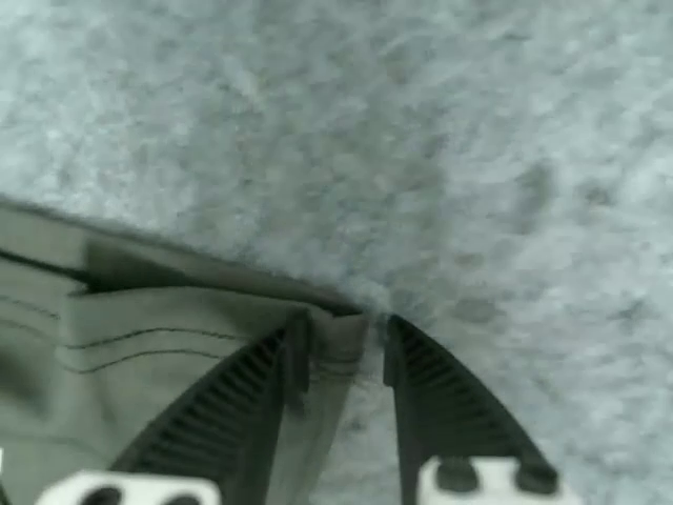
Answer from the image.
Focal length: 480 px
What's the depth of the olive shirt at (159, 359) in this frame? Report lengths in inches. 5.6 inches
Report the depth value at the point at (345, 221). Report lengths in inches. 5.4 inches
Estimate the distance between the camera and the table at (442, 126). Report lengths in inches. 4.9 inches
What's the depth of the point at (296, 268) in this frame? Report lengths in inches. 5.7 inches
